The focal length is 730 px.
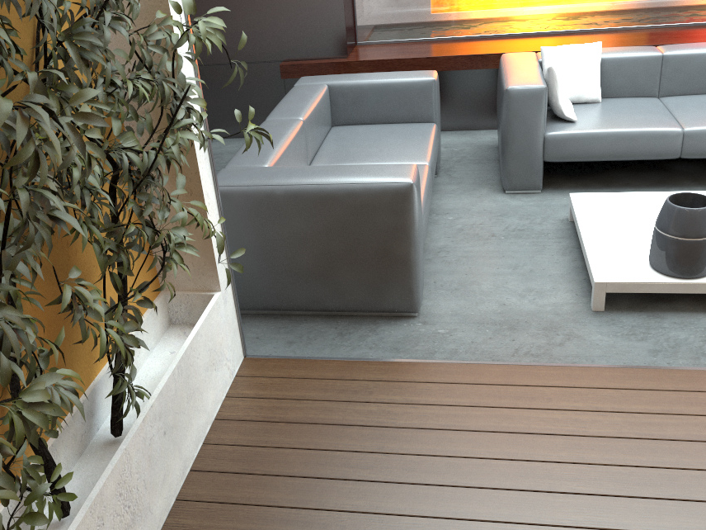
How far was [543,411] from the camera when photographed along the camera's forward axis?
2667mm

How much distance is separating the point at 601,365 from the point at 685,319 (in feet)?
1.74

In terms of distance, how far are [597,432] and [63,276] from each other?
6.03 feet

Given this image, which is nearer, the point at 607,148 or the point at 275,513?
the point at 275,513

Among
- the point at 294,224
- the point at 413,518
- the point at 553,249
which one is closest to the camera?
the point at 413,518

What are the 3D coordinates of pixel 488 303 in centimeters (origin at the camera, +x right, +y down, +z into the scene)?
(62, 18, 338)

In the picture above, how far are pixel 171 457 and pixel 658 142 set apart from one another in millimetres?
3238

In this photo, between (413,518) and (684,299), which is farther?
(684,299)

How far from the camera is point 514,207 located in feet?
14.1

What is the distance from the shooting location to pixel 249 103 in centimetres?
582

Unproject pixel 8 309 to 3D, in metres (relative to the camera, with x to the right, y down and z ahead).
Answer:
(-0.59, 0.08, 1.24)

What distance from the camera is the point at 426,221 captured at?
11.6 ft

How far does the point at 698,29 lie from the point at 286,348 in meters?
4.15

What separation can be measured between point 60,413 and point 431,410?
5.03 feet

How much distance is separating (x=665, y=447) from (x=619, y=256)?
113cm

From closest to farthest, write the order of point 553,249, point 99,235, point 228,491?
point 99,235
point 228,491
point 553,249

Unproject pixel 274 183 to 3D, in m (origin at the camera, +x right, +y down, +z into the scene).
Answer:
(-0.34, -0.35, 3.12)

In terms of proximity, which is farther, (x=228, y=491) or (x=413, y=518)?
(x=228, y=491)

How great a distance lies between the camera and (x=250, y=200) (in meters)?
3.14

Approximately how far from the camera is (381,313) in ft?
11.0

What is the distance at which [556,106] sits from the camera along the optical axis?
4365mm

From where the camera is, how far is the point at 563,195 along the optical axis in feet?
14.5

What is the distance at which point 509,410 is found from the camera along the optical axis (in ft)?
8.81
